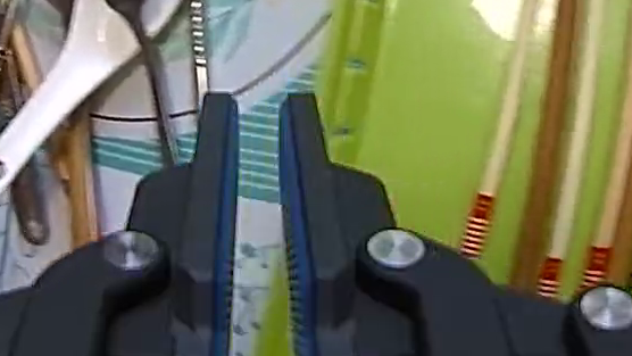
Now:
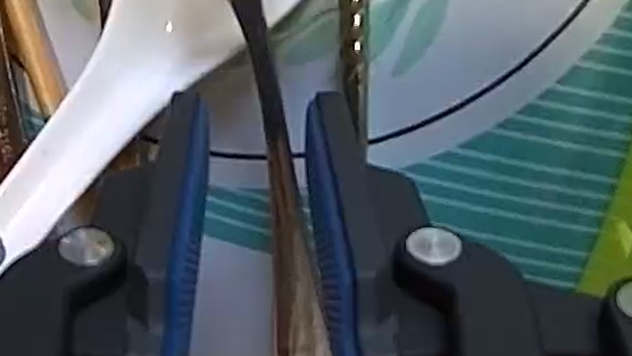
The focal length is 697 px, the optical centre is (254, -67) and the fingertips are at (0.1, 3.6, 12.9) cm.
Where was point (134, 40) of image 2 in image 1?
[82, 49]
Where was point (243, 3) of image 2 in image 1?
[136, 27]
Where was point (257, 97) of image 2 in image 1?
[148, 80]
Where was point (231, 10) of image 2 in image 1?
[131, 31]
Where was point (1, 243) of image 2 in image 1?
[4, 166]
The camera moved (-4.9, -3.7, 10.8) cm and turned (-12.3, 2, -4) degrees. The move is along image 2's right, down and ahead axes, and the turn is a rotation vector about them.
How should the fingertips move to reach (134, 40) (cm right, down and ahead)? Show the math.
Same point in image 1: (82, 49)
Lens distortion: small
Corrected for the turn = (82, 49) rotated by (12.3, -2, 4) degrees = (55, -114)
Parallax in y = -114 - 40 = -154 px
Pixels from centre = -114 - (-67) = -47 px
Depth = (focal length * move down - pixels from centre * move ahead) / parallax = (697 * (-3.7) - (-47) * 10.8) / (-154) = (-2578.9 - (-507.6)) / (-154) = -2071.3 / (-154) = 13.5 cm
Right of the camera = (x - centre x) * depth / focal length = (134 - 254) * 13.5 / 697 = -2.3 cm
Down from the camera = (y - centre y) * depth / focal length = (40 - (-67)) * 13.5 / 697 = 2.1 cm
From the fingertips = (right, down, depth) - fingertips = (-2.3, 2.1, 13.5) - (0.1, 3.6, 12.9) = (-2.4, -1.5, 0.6) cm
Between the fingers? maybe
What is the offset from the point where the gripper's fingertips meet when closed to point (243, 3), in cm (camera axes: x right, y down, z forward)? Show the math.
Same point in image 1: (136, 27)
Lens distortion: small
Corrected for the turn = (136, 27) rotated by (12.3, -2, 4) degrees = (110, -132)
Parallax in y = -132 - 3 = -135 px
Pixels from centre = -132 - (-67) = -65 px
Depth = (focal length * move down - pixels from centre * move ahead) / parallax = (697 * (-3.7) - (-65) * 10.8) / (-135) = (-2578.9 - (-702)) / (-135) = -1876.9 / (-135) = 13.9 cm
Right of the camera = (x - centre x) * depth / focal length = (243 - 254) * 13.9 / 697 = -0.2 cm
Down from the camera = (y - centre y) * depth / focal length = (3 - (-67)) * 13.9 / 697 = 1.4 cm
From the fingertips = (right, down, depth) - fingertips = (-0.2, 1.4, 13.9) - (0.1, 3.6, 12.9) = (-0.3, -2.2, 1.0) cm
Between the fingers? no
